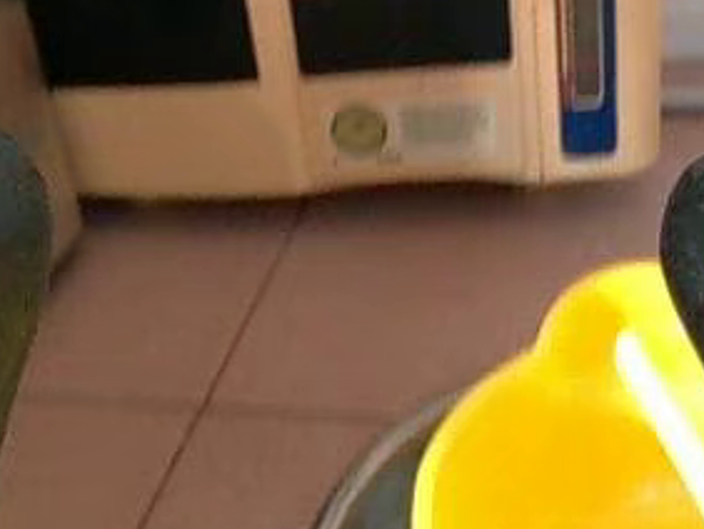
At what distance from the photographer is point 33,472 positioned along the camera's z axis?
0.284m

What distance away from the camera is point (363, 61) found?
0.333 metres

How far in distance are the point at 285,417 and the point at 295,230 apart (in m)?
0.105

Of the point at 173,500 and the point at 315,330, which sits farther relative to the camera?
the point at 315,330

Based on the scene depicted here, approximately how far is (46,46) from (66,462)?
0.149 meters

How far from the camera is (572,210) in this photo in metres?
0.373

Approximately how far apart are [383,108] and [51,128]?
116 millimetres

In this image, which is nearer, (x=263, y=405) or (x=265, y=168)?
(x=263, y=405)

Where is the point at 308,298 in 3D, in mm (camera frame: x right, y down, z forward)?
(-15, 11, 344)

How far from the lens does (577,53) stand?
325 millimetres

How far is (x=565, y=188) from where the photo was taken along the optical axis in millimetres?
387

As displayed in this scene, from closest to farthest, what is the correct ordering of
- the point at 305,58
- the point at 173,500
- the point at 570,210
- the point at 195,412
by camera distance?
the point at 173,500 < the point at 195,412 < the point at 305,58 < the point at 570,210

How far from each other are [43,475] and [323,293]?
108 millimetres

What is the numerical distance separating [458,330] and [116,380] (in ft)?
0.350

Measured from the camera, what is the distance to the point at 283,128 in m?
0.350

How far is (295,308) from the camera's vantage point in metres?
0.339

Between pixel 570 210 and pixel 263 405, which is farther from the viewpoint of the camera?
pixel 570 210

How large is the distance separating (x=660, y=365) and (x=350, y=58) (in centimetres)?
16.6

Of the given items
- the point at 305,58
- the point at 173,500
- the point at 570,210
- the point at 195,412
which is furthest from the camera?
the point at 570,210

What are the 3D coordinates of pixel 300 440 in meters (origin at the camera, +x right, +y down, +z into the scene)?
(-0.014, 0.047, 0.284)

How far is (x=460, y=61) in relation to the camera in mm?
329

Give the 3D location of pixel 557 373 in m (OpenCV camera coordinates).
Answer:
(0.042, 0.021, 0.211)

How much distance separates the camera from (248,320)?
13.22 inches
